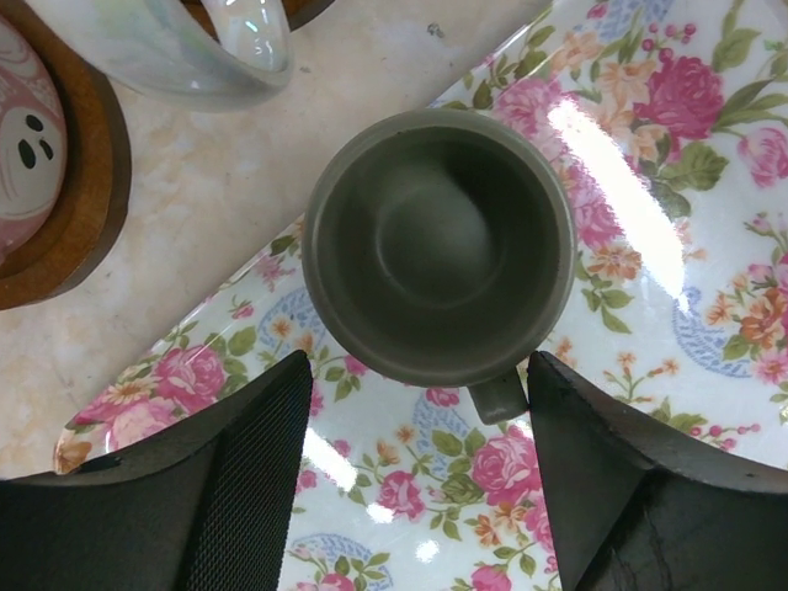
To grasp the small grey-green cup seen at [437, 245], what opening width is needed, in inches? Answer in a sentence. Side to side, the width of the small grey-green cup seen at [437, 245] is about 2.6 inches.
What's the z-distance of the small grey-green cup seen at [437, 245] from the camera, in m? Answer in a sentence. In camera coordinates, the small grey-green cup seen at [437, 245] has a depth of 0.142 meters.
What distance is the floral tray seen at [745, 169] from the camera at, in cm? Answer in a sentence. The distance from the camera to the floral tray seen at [745, 169] is 17.2 centimeters.
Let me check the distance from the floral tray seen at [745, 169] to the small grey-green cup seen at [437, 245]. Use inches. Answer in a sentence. A straight line from the floral tray seen at [745, 169] to the small grey-green cup seen at [437, 245] would be 4.3 inches long.
